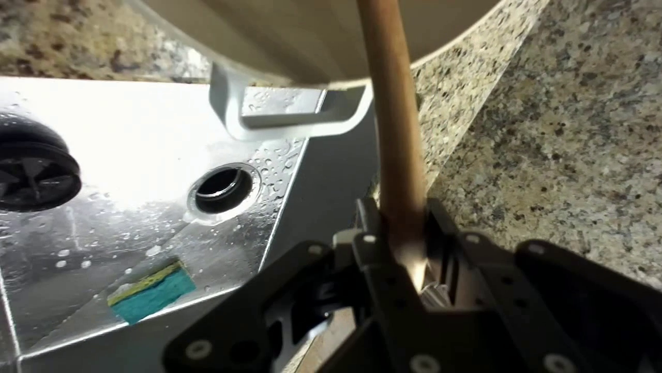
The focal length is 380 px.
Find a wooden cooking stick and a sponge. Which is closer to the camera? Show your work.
Wooden cooking stick: pixel (399, 130), depth ~ 14.8 cm
Sponge: pixel (141, 298), depth ~ 58.7 cm
Compare the depths: 14.8 < 58.7
Answer: wooden cooking stick
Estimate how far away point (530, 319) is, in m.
0.082
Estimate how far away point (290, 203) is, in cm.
64.8
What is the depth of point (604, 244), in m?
0.411
